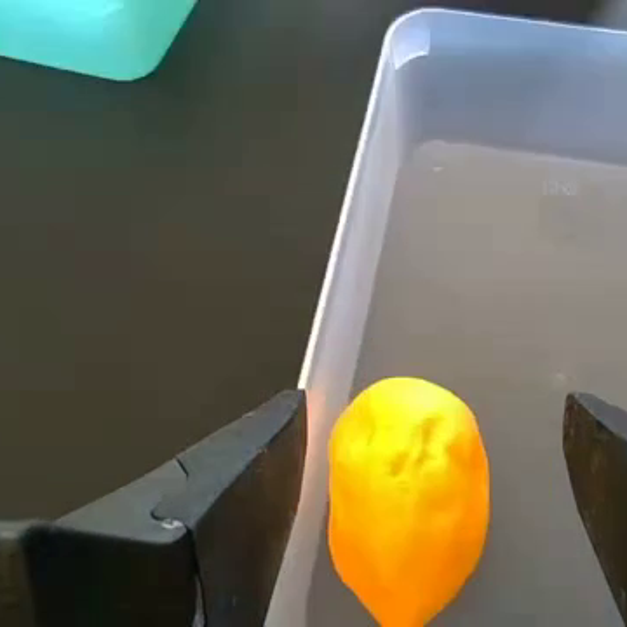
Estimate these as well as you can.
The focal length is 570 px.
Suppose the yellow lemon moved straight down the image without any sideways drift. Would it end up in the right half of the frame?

Yes.

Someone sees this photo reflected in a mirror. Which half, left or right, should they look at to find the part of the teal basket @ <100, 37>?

Right.

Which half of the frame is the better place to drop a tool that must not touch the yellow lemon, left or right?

Left.

